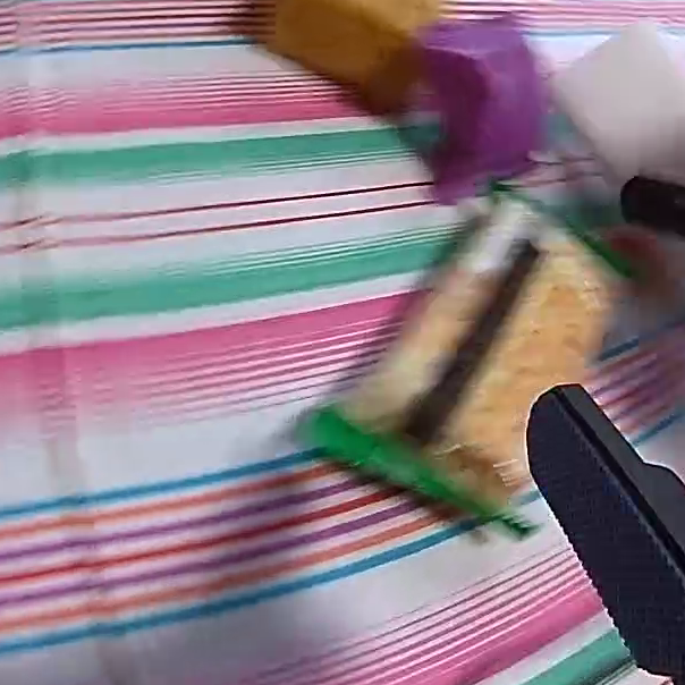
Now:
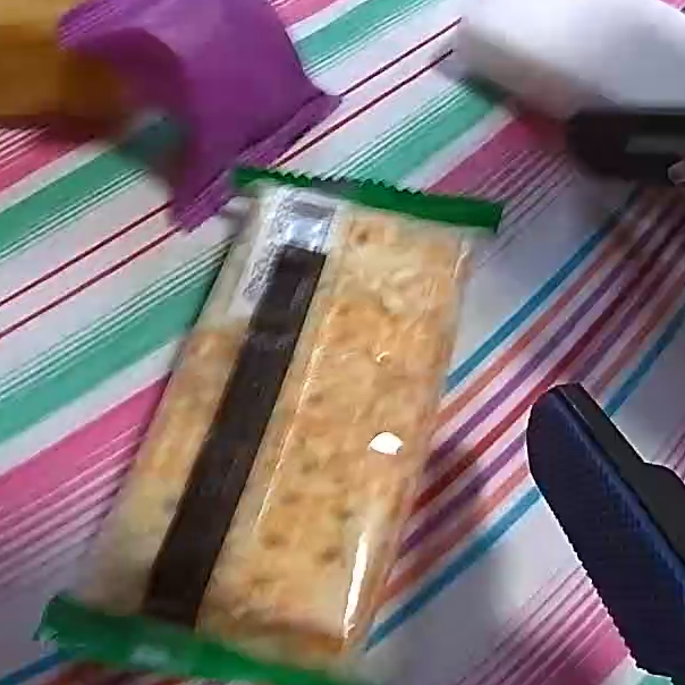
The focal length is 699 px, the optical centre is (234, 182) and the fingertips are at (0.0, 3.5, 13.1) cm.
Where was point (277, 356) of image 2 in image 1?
[507, 299]
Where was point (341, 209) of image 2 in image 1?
[560, 230]
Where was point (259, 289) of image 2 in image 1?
[512, 256]
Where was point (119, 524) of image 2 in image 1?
[389, 370]
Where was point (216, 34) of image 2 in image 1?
[514, 87]
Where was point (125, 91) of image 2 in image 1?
[421, 93]
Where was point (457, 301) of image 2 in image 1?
[614, 312]
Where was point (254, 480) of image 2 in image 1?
[482, 367]
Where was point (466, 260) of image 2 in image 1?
[620, 292]
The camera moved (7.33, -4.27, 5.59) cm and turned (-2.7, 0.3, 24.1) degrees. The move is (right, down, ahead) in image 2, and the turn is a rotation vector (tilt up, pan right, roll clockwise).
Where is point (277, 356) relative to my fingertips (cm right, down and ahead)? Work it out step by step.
In image 1: (507, 299)
Lens distortion: too large to triangulate
Depth ≈ 12.8 cm
Right of the camera = (x − centre x) × depth ÷ focal length = (277 − 234) × 12.8 ÷ 699 = 0.8 cm
Down from the camera = (y − centre y) × depth ÷ focal length = (356 − 182) × 12.8 ÷ 699 = 3.2 cm
Offset = (right, down, depth) − fingertips = (0.8, 3.2, 12.8) − (0.0, 3.5, 13.1) = (0.8, -0.3, -0.3) cm
Between the fingers? yes
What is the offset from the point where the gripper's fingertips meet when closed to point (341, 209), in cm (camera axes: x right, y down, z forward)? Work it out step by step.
In image 1: (560, 230)
Lens distortion: too large to triangulate
Depth ≈ 14.8 cm
Right of the camera = (x − centre x) × depth ÷ focal length = (341 − 234) × 14.8 ÷ 699 = 2.3 cm
Down from the camera = (y − centre y) × depth ÷ focal length = (209 − 182) × 14.8 ÷ 699 = 0.6 cm
Offset = (right, down, depth) − fingertips = (2.3, 0.6, 14.8) − (0.0, 3.5, 13.1) = (2.3, -2.9, 1.7) cm
Between the fingers? no
